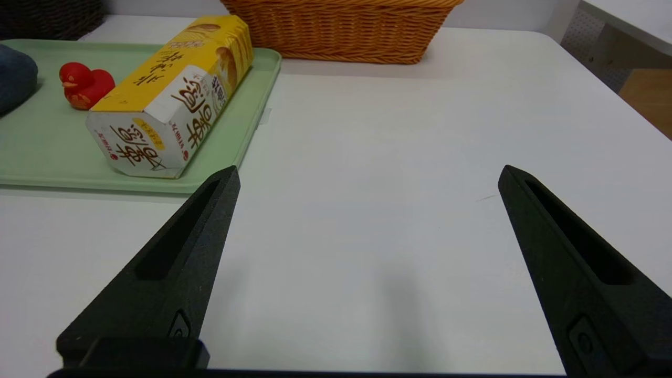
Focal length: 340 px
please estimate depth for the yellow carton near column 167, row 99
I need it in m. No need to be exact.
0.24 m

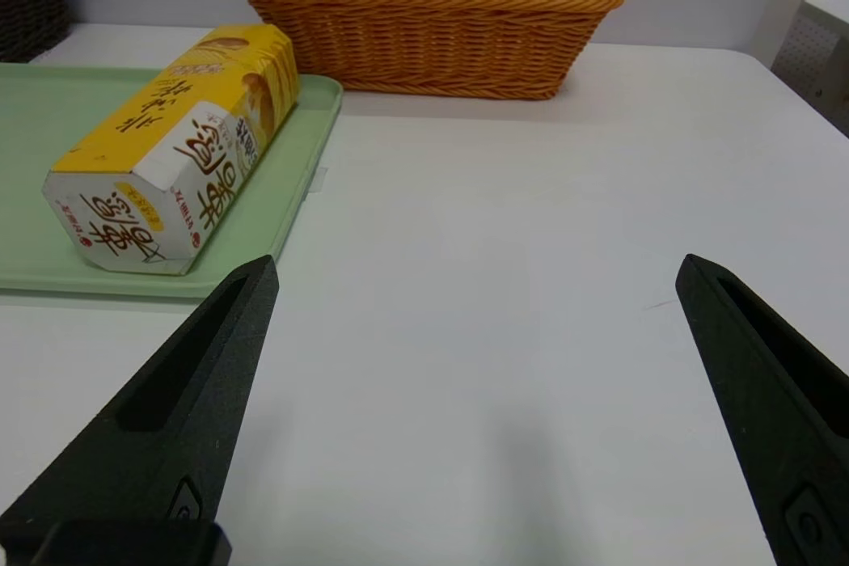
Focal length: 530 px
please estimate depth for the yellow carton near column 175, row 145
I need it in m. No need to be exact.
0.25 m

